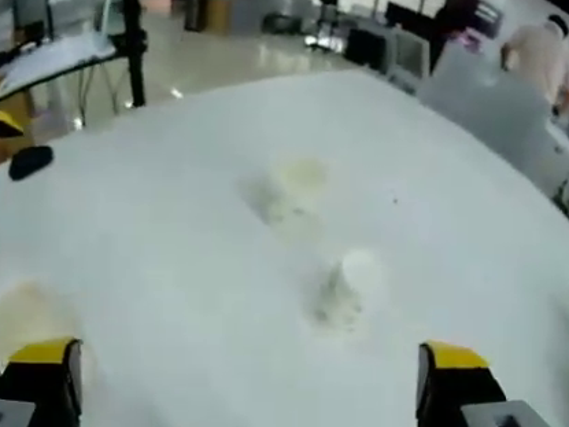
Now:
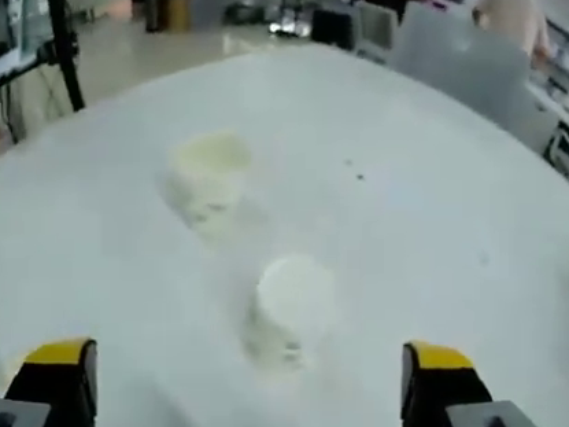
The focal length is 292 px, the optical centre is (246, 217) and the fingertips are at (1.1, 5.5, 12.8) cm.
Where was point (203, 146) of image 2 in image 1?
[294, 163]
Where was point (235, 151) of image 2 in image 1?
[316, 171]
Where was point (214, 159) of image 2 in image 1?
[301, 176]
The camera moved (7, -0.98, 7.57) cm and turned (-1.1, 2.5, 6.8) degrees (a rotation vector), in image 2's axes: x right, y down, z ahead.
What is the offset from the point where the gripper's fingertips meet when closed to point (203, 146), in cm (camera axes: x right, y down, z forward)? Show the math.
Match in image 1: (294, 163)
Lens distortion: small
Corrected for the turn = (294, 163) rotated by (1.1, -2.5, -6.8) degrees = (274, 153)
Parallax in x = 274 - 203 = 71 px
Pixels from centre = 274 - 246 = 28 px
Depth = (focal length × move right - pixels from centre × move ahead) / parallax = (292 × 7 - 28 × 7.57) / 71 = (2044 - 211.96) / 71 = 1832.04 / 71 = 25.8 cm
Right of the camera ≈ -3.9 cm
Down from the camera ≈ -6.5 cm
Offset = (right, down, depth) - fingertips = (-3.9, -6.5, 25.8) - (1.1, 5.5, 12.8) = (-5.0, -12.0, 13.0) cm
Would closing now pinch that exact spot? no
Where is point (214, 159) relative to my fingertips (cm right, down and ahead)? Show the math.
Match in image 1: (301, 176)
Lens distortion: small
Corrected for the turn = (301, 176) rotated by (1.1, -2.5, -6.8) degrees = (283, 165)
Parallax in x = 283 - 214 = 69 px
Pixels from centre = 283 - 246 = 37 px
Depth = (focal length × move right - pixels from centre × move ahead) / parallax = (292 × 7 - 37 × 7.57) / 69 = (2044 - 280.09) / 69 = 1763.91 / 69 = 25.6 cm
Right of the camera = (x - centre x) × depth / focal length = (214 - 246) × 25.6 / 292 = -2.8 cm
Down from the camera = (y - centre y) × depth / focal length = (159 - 217) × 25.6 / 292 = -5.1 cm
Offset = (right, down, depth) - fingertips = (-2.8, -5.1, 25.6) - (1.1, 5.5, 12.8) = (-3.9, -10.6, 12.8) cm
Would closing now pinch that exact spot? no
